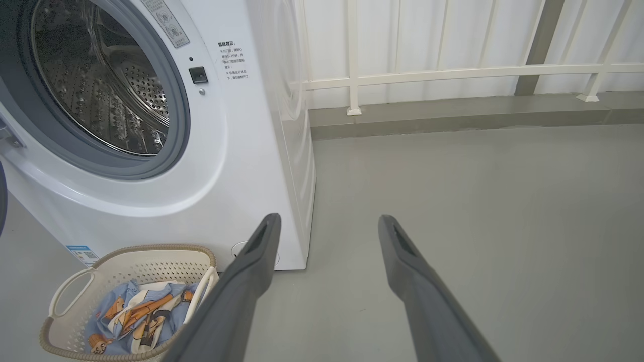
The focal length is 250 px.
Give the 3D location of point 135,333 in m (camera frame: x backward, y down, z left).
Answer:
(-0.435, 0.276, 0.331)

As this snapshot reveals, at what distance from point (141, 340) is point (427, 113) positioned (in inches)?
47.28

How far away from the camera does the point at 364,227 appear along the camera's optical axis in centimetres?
68.3

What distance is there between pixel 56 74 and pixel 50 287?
22.00 inches

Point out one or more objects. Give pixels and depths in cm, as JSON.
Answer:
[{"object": "basket", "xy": [76, 281], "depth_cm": 48.9}, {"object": "white railing", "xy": [453, 75], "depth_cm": 104.0}]

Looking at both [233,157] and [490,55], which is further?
[490,55]

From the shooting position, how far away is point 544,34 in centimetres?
95.8

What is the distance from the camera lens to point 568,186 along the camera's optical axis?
72.1 cm

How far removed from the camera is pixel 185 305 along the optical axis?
478mm

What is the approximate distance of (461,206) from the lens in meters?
0.706

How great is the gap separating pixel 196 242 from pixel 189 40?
0.388m

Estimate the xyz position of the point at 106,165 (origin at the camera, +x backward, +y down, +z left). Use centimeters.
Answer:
(-44.2, -2.6, 38.5)

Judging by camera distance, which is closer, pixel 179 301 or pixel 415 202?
pixel 179 301

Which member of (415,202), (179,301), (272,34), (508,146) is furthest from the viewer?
(508,146)

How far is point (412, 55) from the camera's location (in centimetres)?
104.1

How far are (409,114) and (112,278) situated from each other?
3.796 feet

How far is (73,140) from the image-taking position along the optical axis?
0.440 meters

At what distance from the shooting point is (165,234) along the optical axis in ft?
1.686
